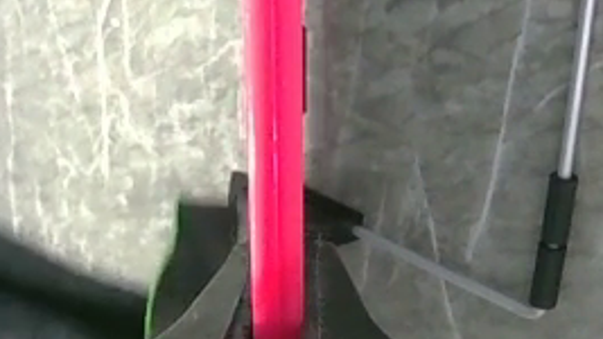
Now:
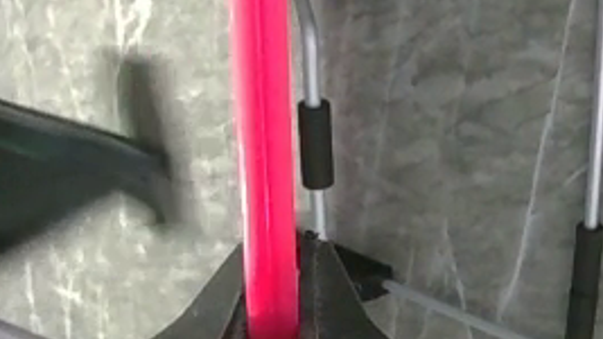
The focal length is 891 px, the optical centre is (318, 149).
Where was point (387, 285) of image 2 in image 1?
[357, 232]
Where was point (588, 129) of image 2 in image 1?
[561, 56]
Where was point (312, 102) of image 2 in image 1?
hidden
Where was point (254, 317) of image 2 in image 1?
on the gripper
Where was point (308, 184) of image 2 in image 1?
hidden
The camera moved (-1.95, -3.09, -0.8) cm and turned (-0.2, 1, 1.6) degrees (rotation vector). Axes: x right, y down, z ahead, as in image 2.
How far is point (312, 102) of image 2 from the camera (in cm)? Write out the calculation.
In image 1: hidden, so can't triangulate
Depth by eye ≈ 41.1 cm
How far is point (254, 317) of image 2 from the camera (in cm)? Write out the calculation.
In image 1: it moves with the camera, so can't triangulate
Depth by eye ≈ 10.4 cm
